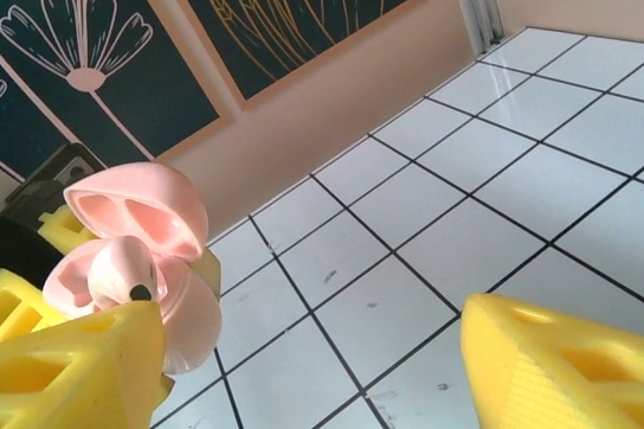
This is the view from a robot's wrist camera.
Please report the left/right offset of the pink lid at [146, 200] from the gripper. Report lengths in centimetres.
Maybe 3.7 centimetres left.
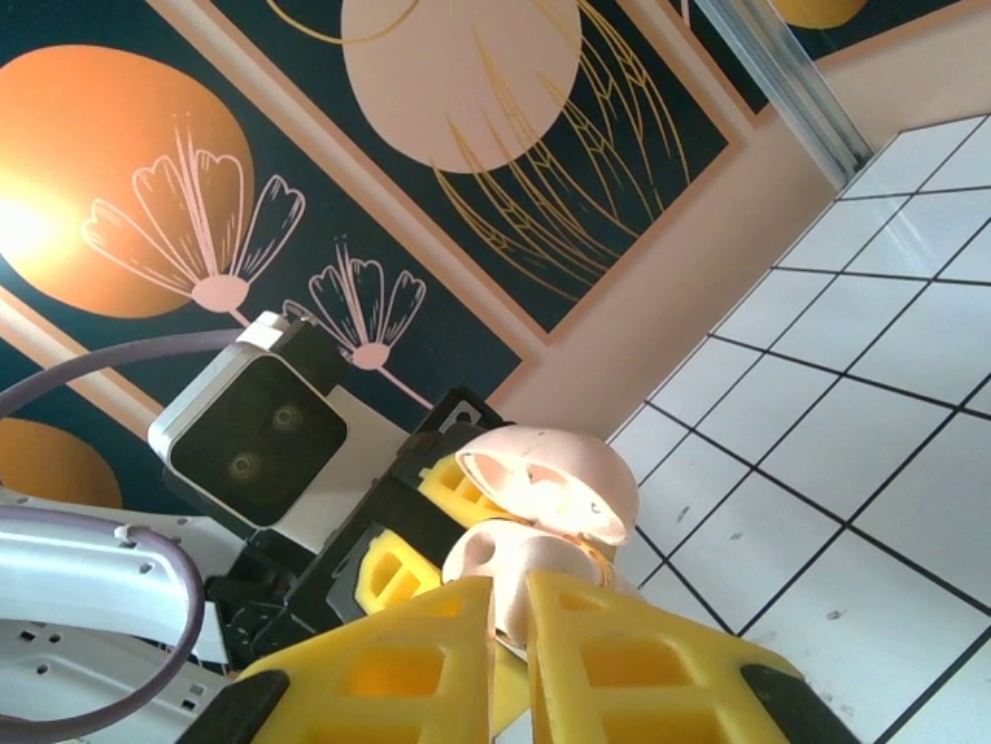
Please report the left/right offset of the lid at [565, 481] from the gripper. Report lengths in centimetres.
Maybe 1.2 centimetres right.
